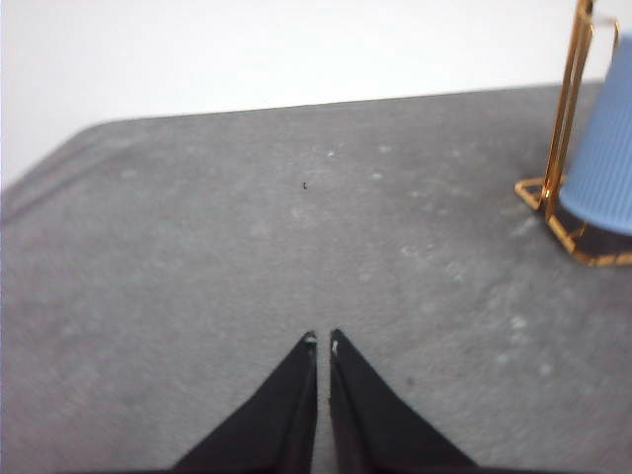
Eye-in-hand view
Q1. How far left/right must the TCP travel to sit in line with the blue cup at pixel [603, 149] (m)? Positive means right.
A1. +0.174

Q2. Moving forward 0.07 m along where it's aimed, does the hand stay short of the blue cup at pixel [603, 149]? Write 1 for yes and 0 for no.
A2. 1

Q3. Identify whether the end effector should move up or down in the wrist image to point at the blue cup at pixel [603, 149].
A3. up

